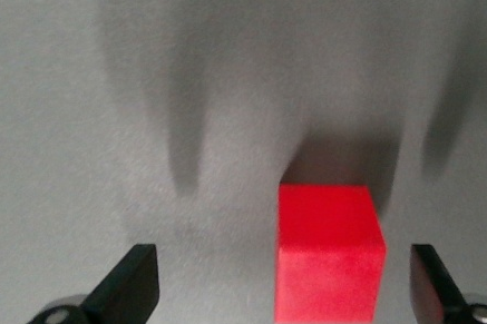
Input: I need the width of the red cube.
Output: about 3.3 centimetres
